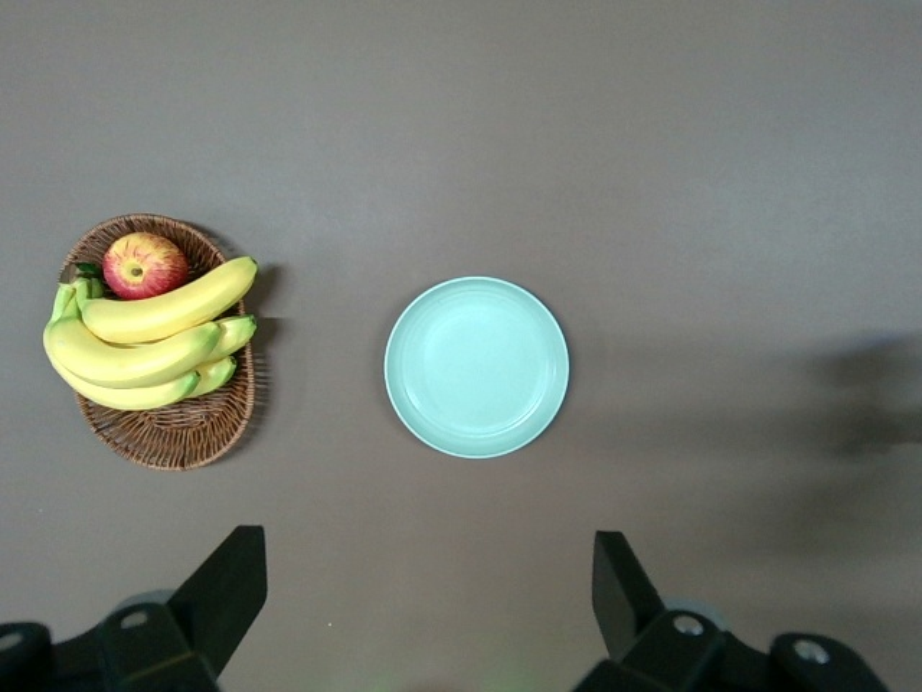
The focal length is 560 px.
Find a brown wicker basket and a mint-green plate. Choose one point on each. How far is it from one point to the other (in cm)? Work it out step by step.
Brown wicker basket: at (183, 436), depth: about 63.8 cm
Mint-green plate: at (476, 359), depth: about 62.1 cm
Offset across the image: about 34.7 cm
Depth offset = 63.8 - 62.1 = 1.7 cm
Straight-line distance = sqrt(offset across the image^2 + depth offset^2) = sqrt(34.7^2 + 1.7^2) = 34.7 cm
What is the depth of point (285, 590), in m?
0.68
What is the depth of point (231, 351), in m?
0.58
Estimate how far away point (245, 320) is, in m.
0.58
